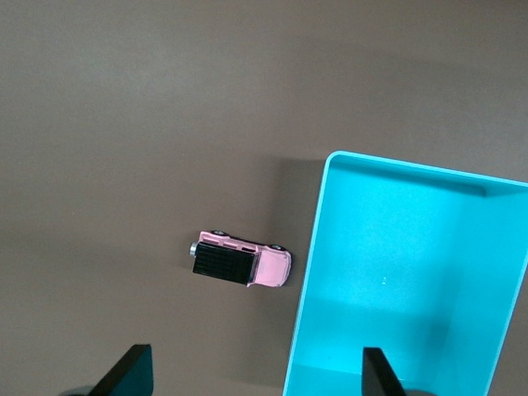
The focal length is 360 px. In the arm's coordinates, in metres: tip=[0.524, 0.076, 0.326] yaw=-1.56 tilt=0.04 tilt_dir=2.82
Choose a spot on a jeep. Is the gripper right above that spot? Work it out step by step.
Jeep: pixel (241, 264)
Where the gripper would land: (276, 231)
Offset right in the image ≈ -0.043 m
Offset up in the image ≈ -0.035 m
Image right, in the arm's axes = (cos(yaw), sin(yaw)) = (cos(-1.56), sin(-1.56)) = (0.011, -1.000)
Image up, in the arm's axes = (-sin(yaw), cos(yaw)) = (1.000, 0.011)
Move = offset right × image right + offset up × image up = -0.043 × (0.011, -1.000) + (-0.035) × (1.000, 0.011) = (-0.035, 0.043) m
New position = tip + move = (0.524, 0.076) + (-0.035, 0.043) = (0.489, 0.119) m
Length of the move = √((-0.035)² + 0.043²) = 0.055 m
Lined up (within 0.02 m)? 0.055 ≥ 0.02, so no
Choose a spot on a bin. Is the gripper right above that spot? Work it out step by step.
Bin: pixel (422, 280)
Where the gripper would land: (276, 231)
Offset right in the image ≈ 0.200 m
Offset up in the image ≈ -0.071 m
Image right, in the arm's axes = (cos(yaw), sin(yaw)) = (cos(-1.56), sin(-1.56)) = (0.011, -1.000)
Image up, in the arm's axes = (-sin(yaw), cos(yaw)) = (1.000, 0.011)
Move = offset right × image right + offset up × image up = 0.200 × (0.011, -1.000) + (-0.071) × (1.000, 0.011) = (-0.069, -0.201) m
New position = tip + move = (0.524, 0.076) + (-0.069, -0.201) = (0.455, -0.125) m
Length of the move = √((-0.069)² + (-0.201)²) = 0.213 m
Lined up (within 0.02 m)? 0.213 ≥ 0.02, so no
